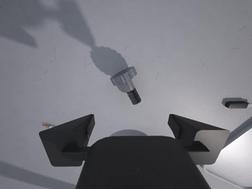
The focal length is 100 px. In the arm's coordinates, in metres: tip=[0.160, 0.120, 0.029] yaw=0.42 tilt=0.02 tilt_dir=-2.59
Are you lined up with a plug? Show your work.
Plug: at (238, 104)
Where the gripper would land: (129, 94)
Error right in the image ≈ 0.236 m
Error up in the image ≈ -0.026 m
Image right, in the arm's axes = (cos(yaw), sin(yaw)) = (cos(0.42), sin(0.42)) = (0.913, 0.408)
Image up, in the arm's axes = (-sin(yaw), cos(yaw)) = (-0.408, 0.913)
Move = error right × image right + error up × image up = 0.236 × (0.913, 0.408) + (-0.026) × (-0.408, 0.913) = (0.226, 0.073) m
Goal = tip + move = (0.160, 0.120) + (0.226, 0.073) = (0.386, 0.193) m
Length of the move = √(0.226² + 0.073²) = 0.237 m
Lined up (within 0.02 m)? 0.237 ≥ 0.02, so no
